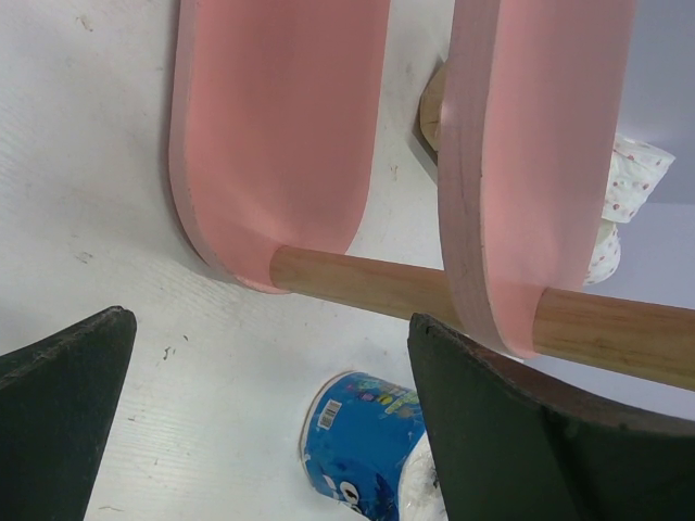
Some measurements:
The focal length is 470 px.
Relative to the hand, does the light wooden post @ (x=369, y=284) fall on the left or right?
right

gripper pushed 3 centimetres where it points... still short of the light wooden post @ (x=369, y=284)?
yes

